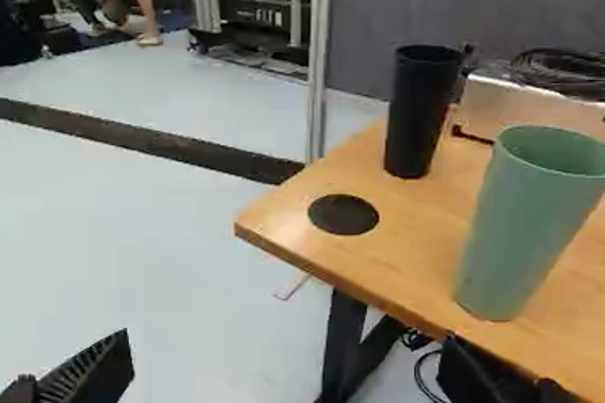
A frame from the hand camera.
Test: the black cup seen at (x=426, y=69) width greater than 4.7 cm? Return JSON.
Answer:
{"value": true}
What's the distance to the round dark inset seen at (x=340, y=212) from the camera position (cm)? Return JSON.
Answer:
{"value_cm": 51.6}
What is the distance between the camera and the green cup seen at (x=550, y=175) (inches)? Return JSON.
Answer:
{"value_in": 10.6}
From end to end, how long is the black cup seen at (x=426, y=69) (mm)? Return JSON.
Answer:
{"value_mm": 176}
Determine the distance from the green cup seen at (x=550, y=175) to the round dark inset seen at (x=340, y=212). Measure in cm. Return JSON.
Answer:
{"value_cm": 27.0}
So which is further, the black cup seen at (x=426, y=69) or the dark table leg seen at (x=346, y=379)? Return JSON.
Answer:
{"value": "dark table leg"}
